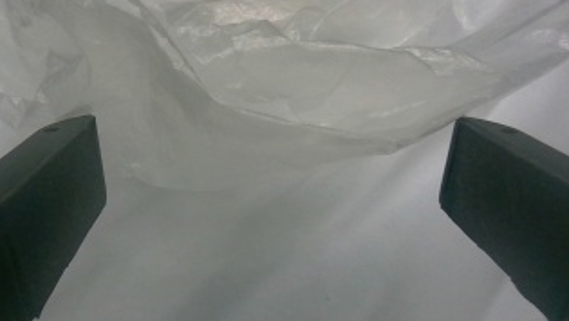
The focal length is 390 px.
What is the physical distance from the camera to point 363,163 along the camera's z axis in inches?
6.31

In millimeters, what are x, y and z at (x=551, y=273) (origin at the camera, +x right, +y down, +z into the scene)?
(48, 20, 76)

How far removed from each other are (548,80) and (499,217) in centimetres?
15.0

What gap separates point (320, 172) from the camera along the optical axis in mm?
158

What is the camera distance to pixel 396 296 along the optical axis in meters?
0.128

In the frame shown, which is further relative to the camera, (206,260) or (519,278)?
(206,260)

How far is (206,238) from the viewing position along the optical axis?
136mm

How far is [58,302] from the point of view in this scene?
0.117 metres

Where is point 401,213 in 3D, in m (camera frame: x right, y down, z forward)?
(0.042, 0.019, 0.147)

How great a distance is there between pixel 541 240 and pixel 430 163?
88 millimetres

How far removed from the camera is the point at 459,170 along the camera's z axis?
0.095 meters

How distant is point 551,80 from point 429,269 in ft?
0.424

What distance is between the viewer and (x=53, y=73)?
0.091m

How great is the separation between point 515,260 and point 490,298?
5.5cm

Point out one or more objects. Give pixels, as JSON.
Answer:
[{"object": "bag", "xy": [288, 65]}]

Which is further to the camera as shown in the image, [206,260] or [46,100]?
[206,260]

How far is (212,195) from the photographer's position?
0.148 m
